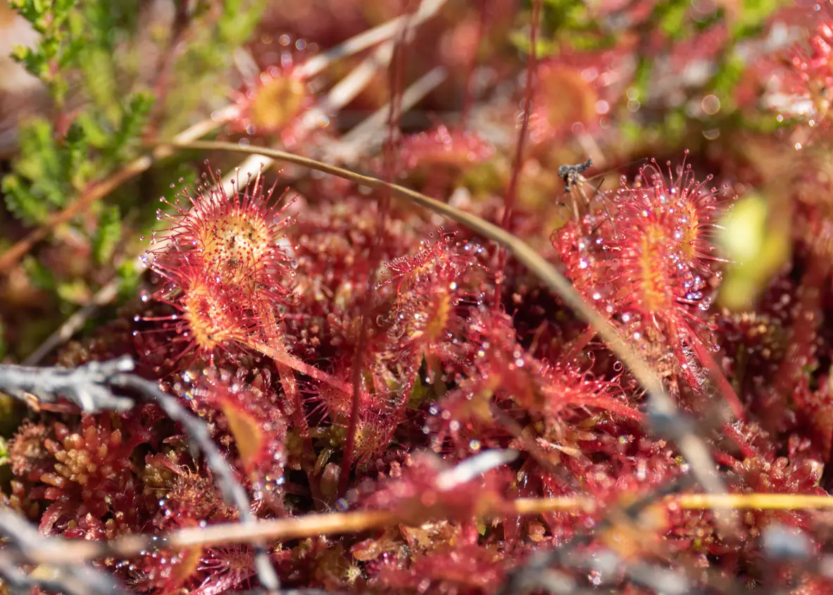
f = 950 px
Q1. Kindly provide the distance between the bare twig seen at x=212, y=461 and the red plant stem seen at x=301, y=367.
A1. 1.5 centimetres

Q2. Please report the distance between the lens and the red plant stem seen at x=301, y=367.
A2. 7.7 centimetres

